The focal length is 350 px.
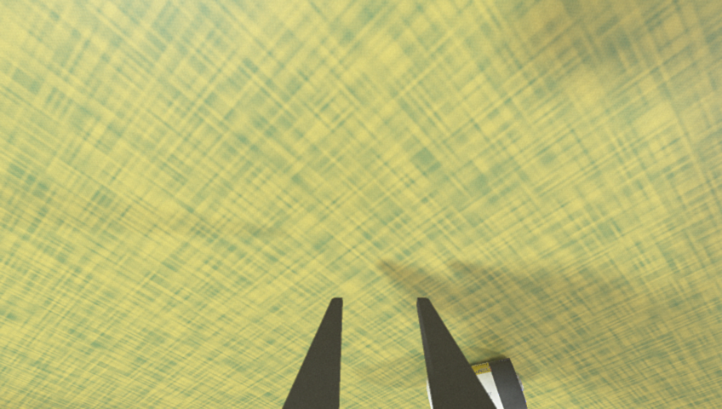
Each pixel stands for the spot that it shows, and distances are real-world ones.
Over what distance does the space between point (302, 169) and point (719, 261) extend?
0.197 m

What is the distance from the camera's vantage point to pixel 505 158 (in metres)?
0.135

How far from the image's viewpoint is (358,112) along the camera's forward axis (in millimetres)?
125

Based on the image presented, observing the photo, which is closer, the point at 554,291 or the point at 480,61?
the point at 480,61

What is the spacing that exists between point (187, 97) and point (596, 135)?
0.491 ft

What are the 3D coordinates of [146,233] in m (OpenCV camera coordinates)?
(-0.096, 0.013, 0.155)

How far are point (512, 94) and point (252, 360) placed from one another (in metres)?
0.196

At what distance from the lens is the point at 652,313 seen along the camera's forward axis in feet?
0.600

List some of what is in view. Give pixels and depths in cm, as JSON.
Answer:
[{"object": "battery", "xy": [499, 383], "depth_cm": 18.7}]

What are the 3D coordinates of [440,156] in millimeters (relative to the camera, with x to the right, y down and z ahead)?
(31, -19, 134)

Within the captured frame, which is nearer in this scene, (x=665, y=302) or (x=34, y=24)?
(x=34, y=24)

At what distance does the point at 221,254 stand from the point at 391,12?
0.406ft

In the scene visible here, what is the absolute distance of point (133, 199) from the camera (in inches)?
5.73

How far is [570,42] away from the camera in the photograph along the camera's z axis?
0.112 m

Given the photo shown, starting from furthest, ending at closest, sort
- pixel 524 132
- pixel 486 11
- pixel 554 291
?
1. pixel 554 291
2. pixel 524 132
3. pixel 486 11

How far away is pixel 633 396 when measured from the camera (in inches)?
8.93

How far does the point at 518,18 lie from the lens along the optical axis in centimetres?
10.9

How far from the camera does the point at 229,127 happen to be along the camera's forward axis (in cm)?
12.8
